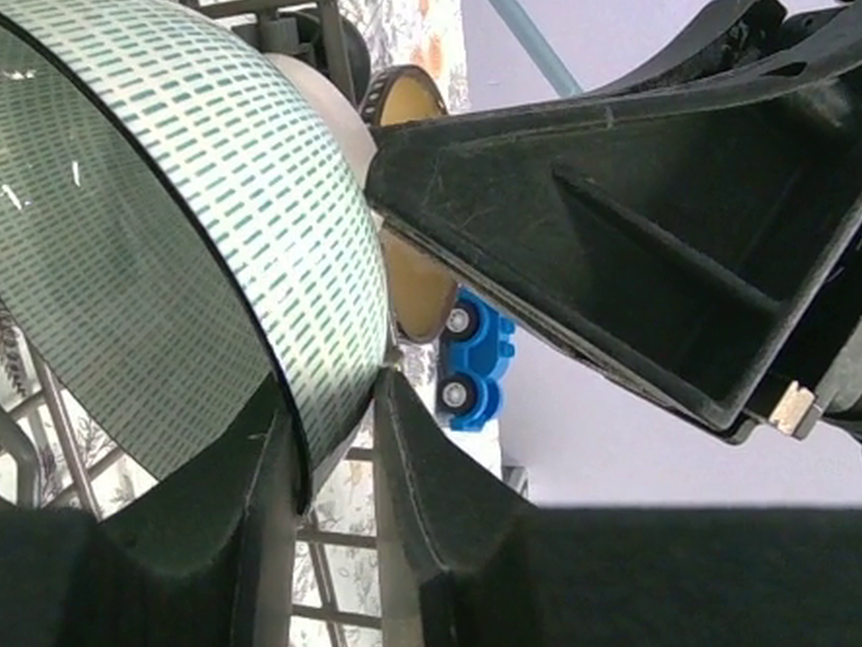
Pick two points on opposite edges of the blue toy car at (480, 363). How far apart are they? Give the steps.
Physical size ≈ 4.4 cm
Endpoints: (439, 354), (505, 369)
Apparent size = √((505 − 439)² + (369 − 354)²) = 68 px
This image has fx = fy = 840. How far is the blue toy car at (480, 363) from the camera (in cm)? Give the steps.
Distance = focal length × physical size / apparent size = 840 × 4.4 / 68 = 54.4 cm
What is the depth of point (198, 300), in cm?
17.9
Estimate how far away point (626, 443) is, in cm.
74.5
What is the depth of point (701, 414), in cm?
15.3
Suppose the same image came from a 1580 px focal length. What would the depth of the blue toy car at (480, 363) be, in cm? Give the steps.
Distance = focal length × physical size / apparent size = 1580 × 4.4 / 68 = 102.2 cm
